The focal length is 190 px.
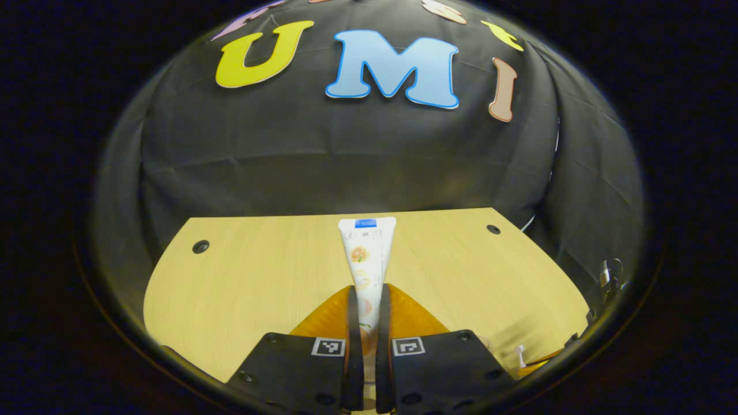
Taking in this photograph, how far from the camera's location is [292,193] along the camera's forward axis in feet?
1.658

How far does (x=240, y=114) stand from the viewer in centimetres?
34.8

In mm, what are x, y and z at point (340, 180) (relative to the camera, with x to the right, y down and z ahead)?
(-76, -106, 514)

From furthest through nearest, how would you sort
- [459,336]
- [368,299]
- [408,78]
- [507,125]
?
1. [507,125]
2. [408,78]
3. [368,299]
4. [459,336]

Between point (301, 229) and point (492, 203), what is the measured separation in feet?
2.506

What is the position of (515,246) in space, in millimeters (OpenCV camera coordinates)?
(471, 123, 434)

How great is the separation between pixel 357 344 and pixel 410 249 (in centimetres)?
36.0

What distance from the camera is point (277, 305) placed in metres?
0.242

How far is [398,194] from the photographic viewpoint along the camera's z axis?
0.574m

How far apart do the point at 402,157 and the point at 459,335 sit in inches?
20.38

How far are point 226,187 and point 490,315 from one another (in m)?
0.769

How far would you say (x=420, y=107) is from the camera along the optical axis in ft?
1.422

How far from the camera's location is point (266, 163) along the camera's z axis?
1.459ft

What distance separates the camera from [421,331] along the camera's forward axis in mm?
75

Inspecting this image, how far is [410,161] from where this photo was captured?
52.1 centimetres

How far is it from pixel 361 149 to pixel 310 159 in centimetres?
14.4

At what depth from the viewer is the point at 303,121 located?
409mm

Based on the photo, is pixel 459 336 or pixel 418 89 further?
pixel 418 89

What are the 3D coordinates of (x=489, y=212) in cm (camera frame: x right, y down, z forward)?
(49.9, -0.2, 63.5)

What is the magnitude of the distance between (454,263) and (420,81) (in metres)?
0.555

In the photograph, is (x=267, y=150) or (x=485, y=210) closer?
(x=267, y=150)

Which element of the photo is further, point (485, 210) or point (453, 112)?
point (485, 210)

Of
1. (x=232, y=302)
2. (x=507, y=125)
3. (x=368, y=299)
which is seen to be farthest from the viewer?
(x=507, y=125)
